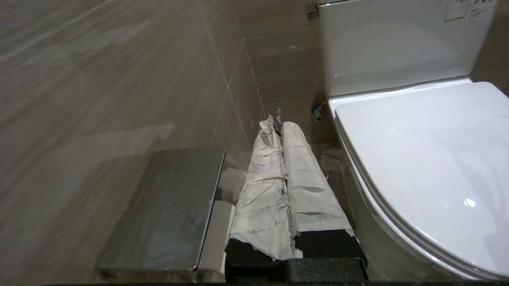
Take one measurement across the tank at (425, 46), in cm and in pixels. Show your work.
Physical size ≈ 40.9 cm
Endpoints: (322, 48), (481, 45)
Size in the image = √((481 - 322)² + (48 - 45)²) = 159 px
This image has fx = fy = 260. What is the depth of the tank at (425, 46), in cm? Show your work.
Depth = focal length × physical size / size in the image = 260 × 40.9 / 159 = 66.9 cm
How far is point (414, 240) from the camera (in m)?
0.46
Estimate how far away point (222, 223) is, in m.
0.36
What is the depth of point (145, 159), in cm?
34.0
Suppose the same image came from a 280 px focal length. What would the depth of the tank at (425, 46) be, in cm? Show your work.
Depth = focal length × physical size / size in the image = 280 × 40.9 / 159 = 72.0 cm
